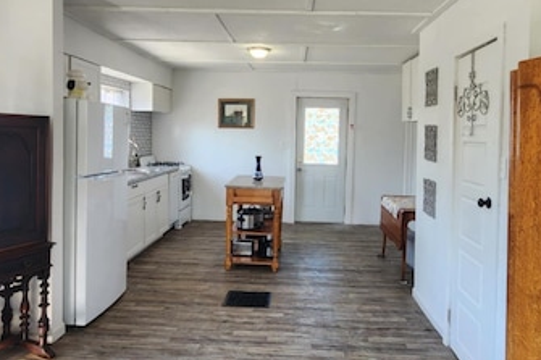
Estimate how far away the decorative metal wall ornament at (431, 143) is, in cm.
316.3
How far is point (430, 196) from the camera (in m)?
3.12
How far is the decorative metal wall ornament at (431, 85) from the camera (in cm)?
318.4
